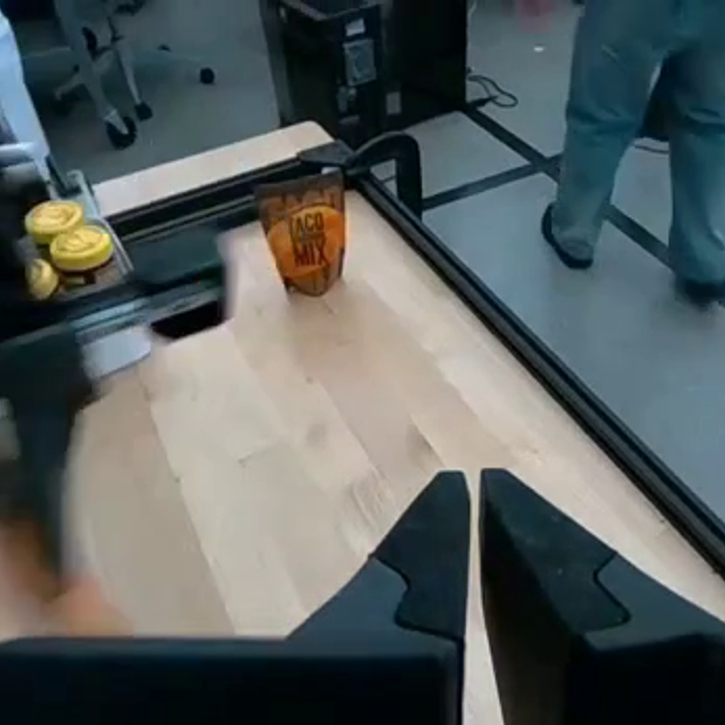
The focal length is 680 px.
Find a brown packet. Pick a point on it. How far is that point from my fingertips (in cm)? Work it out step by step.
Where the fingertips would meet: at (469, 494), depth ~ 10.9 cm
Brown packet: at (301, 205), depth ~ 60.5 cm
Ahead = object depth - fingertip depth = 60.5 - 10.9 = 49.6 cm
Right of the fingertips ~ -10.1 cm
Down from the fingertips ~ -17.2 cm
Distance = sqrt(ahead**2 + right**2 + down**2) = sqrt(49.6**2 + (-10.1)**2 + (-17.2)**2) = 53.5 cm
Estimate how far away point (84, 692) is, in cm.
3.6
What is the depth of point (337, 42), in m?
2.150
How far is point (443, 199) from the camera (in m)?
2.296
